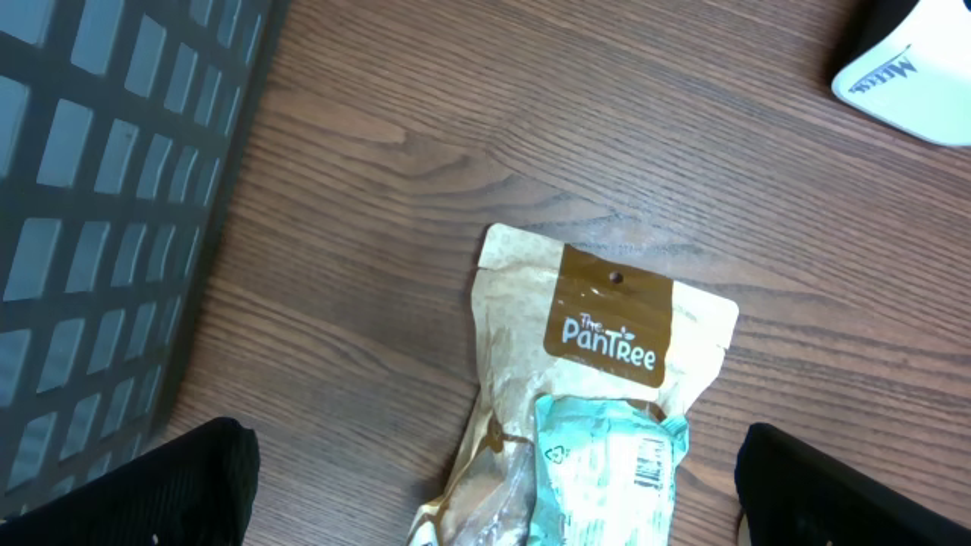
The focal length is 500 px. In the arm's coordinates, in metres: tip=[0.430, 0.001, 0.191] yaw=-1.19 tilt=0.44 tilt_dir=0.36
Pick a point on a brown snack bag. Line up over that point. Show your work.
Brown snack bag: at (595, 331)
Going straight down, the gripper lands at: (481, 333)
Offset right in the picture ≈ 0.060 m
Offset up in the picture ≈ 0.002 m
Picture right, in the arm's axes = (cos(yaw), sin(yaw)) = (cos(-1.19), sin(-1.19)) = (0.372, -0.928)
Picture up, in the arm's axes = (-sin(yaw), cos(yaw)) = (0.928, 0.372)
Move = offset right × picture right + offset up × picture up = 0.060 × (0.372, -0.928) + 0.002 × (0.928, 0.372) = (0.024, -0.055) m
Target = tip + move = (0.430, 0.001) + (0.024, -0.055) = (0.454, -0.054) m
Length of the move = √(0.024² + (-0.055)²) = 0.060 m
Lined up already (within 0.02 m)? 0.060 ≥ 0.02, so no
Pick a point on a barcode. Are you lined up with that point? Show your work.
Barcode: at (648, 472)
Going straight down, the gripper lands at: (481, 333)
Offset right in the picture ≈ 0.082 m
Offset up in the picture ≈ -0.063 m
Picture right, in the arm's axes = (cos(yaw), sin(yaw)) = (cos(-1.19), sin(-1.19)) = (0.372, -0.928)
Picture up, in the arm's axes = (-sin(yaw), cos(yaw)) = (0.928, 0.372)
Move = offset right × picture right + offset up × picture up = 0.082 × (0.372, -0.928) + (-0.063) × (0.928, 0.372) = (-0.028, -0.100) m
Target = tip + move = (0.430, 0.001) + (-0.028, -0.100) = (0.402, -0.099) m
Length of the move = √((-0.028)² + (-0.100)²) = 0.104 m
Lined up (within 0.02 m)? 0.104 ≥ 0.02, so no
